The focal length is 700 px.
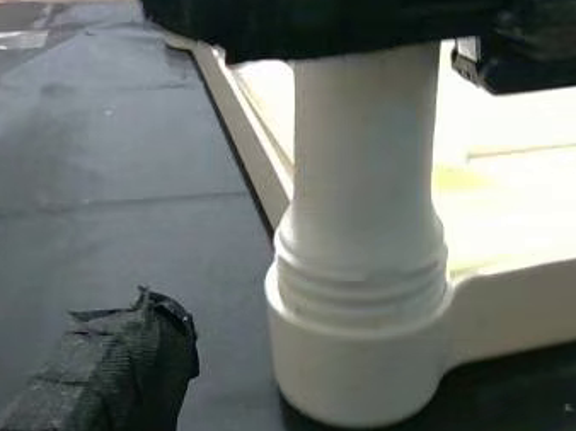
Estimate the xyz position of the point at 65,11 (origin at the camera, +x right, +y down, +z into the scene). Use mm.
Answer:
(-236, -218, 780)

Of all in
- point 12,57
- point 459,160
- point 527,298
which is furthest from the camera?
point 12,57

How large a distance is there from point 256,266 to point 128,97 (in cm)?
25.6

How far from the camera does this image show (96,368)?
3.05 inches

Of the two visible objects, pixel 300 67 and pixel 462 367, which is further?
pixel 462 367

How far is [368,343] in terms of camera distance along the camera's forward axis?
0.182m

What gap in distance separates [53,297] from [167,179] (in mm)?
113

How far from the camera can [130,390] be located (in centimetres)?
7.9

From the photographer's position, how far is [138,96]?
19.78 inches

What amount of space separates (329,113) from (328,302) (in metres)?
0.051

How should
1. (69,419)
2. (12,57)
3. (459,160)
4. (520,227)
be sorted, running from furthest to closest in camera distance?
(12,57) → (459,160) → (520,227) → (69,419)

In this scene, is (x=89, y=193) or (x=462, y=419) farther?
(x=89, y=193)

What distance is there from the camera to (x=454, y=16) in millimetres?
132

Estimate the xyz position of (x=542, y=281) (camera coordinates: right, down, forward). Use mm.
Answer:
(77, 20, 201)

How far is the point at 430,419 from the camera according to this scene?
7.77 inches

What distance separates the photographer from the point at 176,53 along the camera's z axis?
615 mm

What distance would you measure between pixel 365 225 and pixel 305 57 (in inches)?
2.10

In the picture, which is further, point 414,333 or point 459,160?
point 459,160

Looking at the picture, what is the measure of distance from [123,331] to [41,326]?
0.592 ft

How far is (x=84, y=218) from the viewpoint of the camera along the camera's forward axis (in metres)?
0.328

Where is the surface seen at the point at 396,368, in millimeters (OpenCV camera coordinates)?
(30, 43, 187)

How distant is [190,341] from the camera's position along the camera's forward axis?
101 mm

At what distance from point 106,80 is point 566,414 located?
17.16 inches
